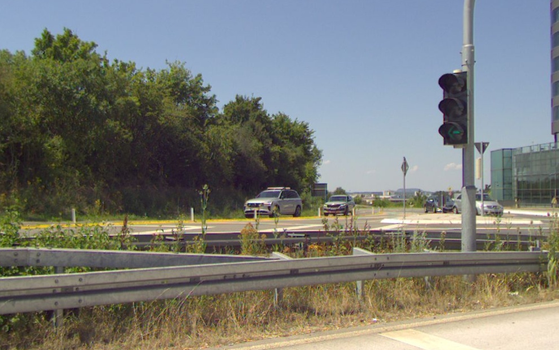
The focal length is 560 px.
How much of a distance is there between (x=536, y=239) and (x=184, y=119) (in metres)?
29.8

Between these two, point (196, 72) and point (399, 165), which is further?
point (196, 72)

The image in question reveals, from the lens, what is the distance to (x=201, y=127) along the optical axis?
38.8 meters

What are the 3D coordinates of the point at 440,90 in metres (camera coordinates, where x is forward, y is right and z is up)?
(9.28, 2.55, 1.30)

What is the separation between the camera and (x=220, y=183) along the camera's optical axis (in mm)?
43249

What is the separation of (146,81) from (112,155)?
15.9 feet

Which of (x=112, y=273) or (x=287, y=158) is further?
(x=287, y=158)

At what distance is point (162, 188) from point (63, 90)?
32.8 feet

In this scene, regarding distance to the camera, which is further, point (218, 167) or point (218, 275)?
point (218, 167)

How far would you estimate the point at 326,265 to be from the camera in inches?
270

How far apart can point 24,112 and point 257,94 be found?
31.4m

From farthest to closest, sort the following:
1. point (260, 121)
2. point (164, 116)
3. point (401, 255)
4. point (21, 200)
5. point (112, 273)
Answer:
point (260, 121), point (164, 116), point (21, 200), point (401, 255), point (112, 273)

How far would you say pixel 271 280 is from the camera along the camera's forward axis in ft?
20.7

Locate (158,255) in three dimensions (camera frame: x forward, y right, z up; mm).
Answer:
(5755, -1288, -816)

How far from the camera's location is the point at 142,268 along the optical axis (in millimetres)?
5281

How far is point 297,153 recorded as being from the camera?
201ft

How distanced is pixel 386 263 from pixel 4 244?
464 cm

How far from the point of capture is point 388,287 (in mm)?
7584

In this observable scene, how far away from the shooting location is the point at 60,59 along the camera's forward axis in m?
29.8

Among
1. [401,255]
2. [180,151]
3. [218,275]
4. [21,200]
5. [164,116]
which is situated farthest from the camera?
[180,151]

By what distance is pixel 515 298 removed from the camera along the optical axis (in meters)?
8.08

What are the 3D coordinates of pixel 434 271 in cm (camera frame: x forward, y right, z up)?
(857, 230, -139)

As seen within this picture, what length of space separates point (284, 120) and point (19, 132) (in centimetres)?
4031
